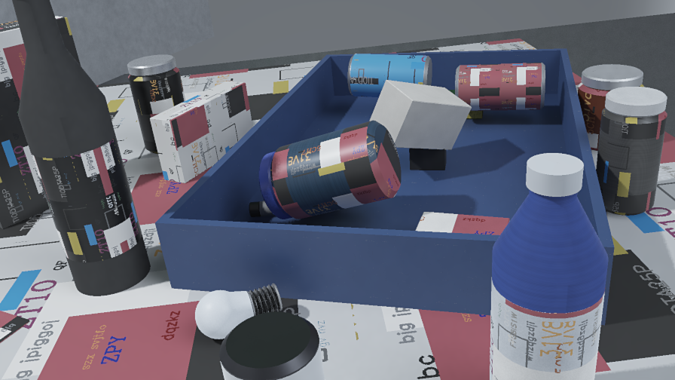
(1) How far is the jar at x=331, y=172 away from the bulb at x=233, y=309 in meters? Digits only.
Solution: 0.172
(2) depth from camera for the spot at x=597, y=189
Answer in meters. Digits only.
Solution: 0.563
(3) depth from camera for the spot at x=665, y=347
Answer in meters. Digits only.
Solution: 0.482
(4) How far is it from the spot at x=380, y=56 over to the box at x=201, y=130 in meters? Digits only.
Solution: 0.295
